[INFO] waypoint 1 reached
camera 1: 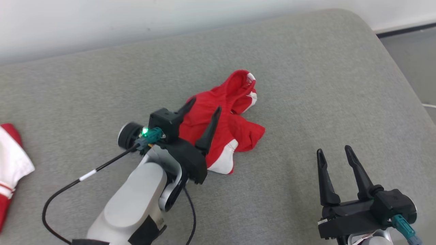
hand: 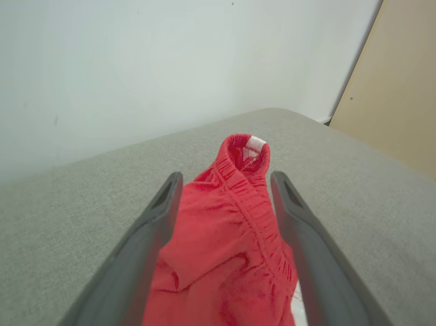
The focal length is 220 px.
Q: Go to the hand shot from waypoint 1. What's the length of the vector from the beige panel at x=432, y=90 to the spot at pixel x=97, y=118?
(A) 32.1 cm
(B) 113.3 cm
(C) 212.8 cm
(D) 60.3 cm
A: B
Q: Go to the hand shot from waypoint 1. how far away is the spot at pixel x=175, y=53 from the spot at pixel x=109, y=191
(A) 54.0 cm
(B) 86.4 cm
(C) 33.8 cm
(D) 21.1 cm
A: C
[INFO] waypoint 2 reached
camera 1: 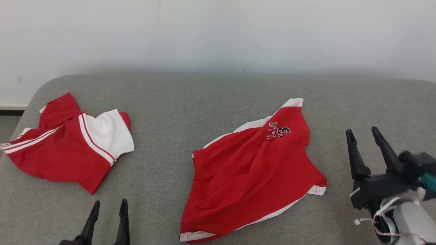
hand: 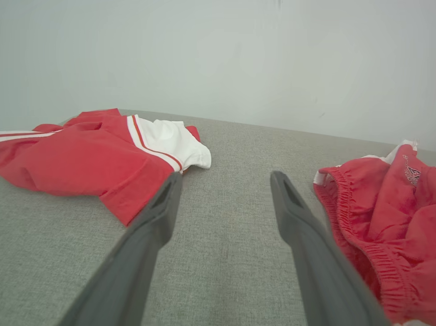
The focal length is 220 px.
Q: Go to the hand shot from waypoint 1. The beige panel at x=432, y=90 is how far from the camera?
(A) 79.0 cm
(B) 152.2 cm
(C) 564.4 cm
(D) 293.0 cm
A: A
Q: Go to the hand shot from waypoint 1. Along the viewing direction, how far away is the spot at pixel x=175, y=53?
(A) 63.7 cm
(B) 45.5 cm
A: B
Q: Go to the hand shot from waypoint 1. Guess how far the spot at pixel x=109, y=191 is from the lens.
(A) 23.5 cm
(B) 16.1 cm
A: A
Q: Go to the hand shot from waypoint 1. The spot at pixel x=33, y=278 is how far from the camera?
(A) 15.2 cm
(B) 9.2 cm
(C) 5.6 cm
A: A
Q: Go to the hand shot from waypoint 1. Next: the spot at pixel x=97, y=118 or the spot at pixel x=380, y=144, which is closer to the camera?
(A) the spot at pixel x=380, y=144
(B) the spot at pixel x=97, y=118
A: B
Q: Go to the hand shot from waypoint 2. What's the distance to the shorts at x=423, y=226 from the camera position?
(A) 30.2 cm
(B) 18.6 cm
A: B
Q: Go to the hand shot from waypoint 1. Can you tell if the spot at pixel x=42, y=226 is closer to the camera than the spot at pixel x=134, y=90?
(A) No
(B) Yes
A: B
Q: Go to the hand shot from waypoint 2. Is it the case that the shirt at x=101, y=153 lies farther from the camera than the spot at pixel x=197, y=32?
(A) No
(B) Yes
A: A
